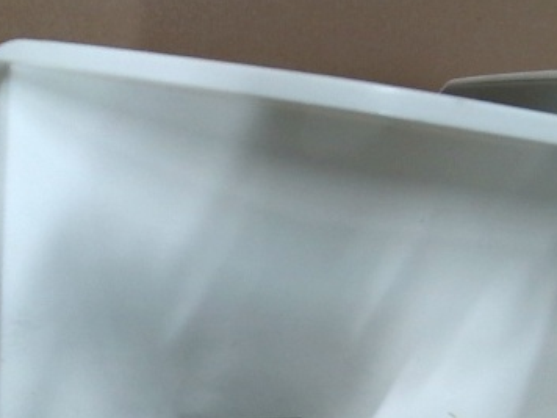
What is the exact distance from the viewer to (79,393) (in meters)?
0.153

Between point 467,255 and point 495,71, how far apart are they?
0.388 ft

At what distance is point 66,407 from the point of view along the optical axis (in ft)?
0.501

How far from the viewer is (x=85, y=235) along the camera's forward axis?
0.489ft

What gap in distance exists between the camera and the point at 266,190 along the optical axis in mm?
150

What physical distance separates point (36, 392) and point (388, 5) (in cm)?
17.9

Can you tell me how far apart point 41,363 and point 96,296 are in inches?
0.89

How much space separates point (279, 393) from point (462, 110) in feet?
0.278

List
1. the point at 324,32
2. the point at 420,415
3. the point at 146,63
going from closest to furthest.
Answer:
the point at 146,63, the point at 420,415, the point at 324,32

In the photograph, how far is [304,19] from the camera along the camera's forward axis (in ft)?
0.751

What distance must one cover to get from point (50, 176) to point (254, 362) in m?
0.068

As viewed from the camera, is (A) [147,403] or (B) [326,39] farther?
(B) [326,39]

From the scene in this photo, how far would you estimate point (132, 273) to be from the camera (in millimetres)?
150

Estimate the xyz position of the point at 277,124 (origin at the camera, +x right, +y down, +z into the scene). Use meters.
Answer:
(0.000, -0.020, 0.147)

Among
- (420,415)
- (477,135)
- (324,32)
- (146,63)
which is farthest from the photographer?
(324,32)

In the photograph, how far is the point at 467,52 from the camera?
0.792ft

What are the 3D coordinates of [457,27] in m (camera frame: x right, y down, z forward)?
(0.069, -0.069, 0.239)

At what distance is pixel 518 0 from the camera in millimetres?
241

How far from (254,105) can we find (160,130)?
0.023 meters

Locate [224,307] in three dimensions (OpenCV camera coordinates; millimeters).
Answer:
(-14, 25, 152)

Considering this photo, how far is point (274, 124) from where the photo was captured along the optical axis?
147 millimetres

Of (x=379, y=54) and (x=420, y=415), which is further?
(x=379, y=54)
